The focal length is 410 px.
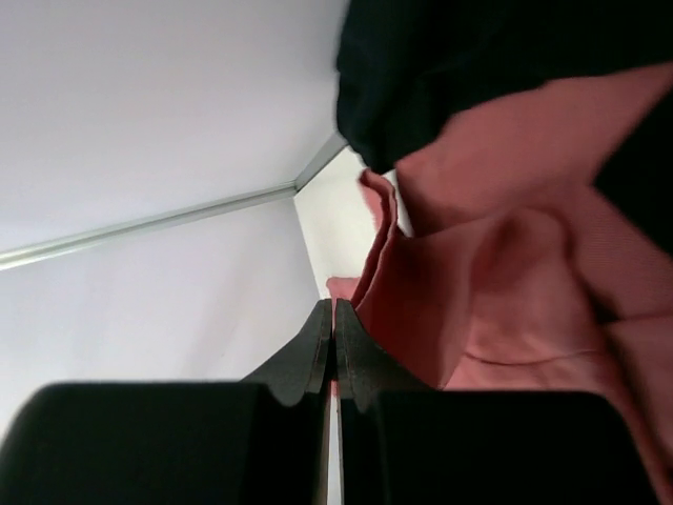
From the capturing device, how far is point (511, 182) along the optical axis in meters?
0.15

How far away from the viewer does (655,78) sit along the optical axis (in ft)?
0.31

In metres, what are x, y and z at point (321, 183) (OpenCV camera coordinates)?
(-0.022, -0.101, 0.559)

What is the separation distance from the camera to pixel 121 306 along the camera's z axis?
2.799ft

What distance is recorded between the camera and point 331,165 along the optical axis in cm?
47.9

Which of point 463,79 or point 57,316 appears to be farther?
point 57,316

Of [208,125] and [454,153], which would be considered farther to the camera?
[208,125]

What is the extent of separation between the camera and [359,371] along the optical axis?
0.266 feet

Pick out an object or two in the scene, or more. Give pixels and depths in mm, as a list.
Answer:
- black cloth (473, 53): 135 mm

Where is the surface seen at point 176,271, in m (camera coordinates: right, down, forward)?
(-0.346, 0.030, 0.876)

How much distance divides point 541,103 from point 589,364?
84mm

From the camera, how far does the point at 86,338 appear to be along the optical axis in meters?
0.84

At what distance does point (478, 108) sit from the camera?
16.6 centimetres

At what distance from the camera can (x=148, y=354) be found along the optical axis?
869mm

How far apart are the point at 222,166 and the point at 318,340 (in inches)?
18.67

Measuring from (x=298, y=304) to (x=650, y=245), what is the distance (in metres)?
0.86

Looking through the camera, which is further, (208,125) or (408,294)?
(208,125)

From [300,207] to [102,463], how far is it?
2.561 ft
